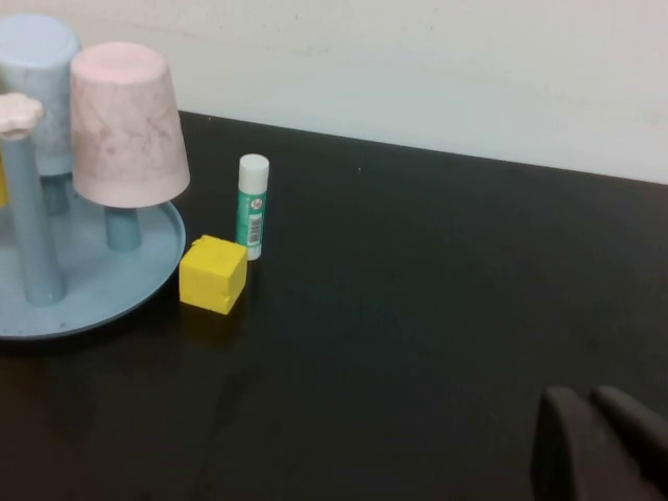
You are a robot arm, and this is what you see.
Of pixel (310, 449) and pixel (535, 222), which has the smaller depth? pixel (310, 449)
Tell which is farther away: pixel (382, 50) or pixel (252, 158). pixel (382, 50)
Which sits further from the lens, pixel (631, 281) or pixel (145, 337)? pixel (631, 281)
Pixel (138, 344) — depth? Roughly is fine. approx. 36 cm
Q: distance between pixel (310, 449) and pixel (535, 222)? Roughly is fine. approx. 29 cm
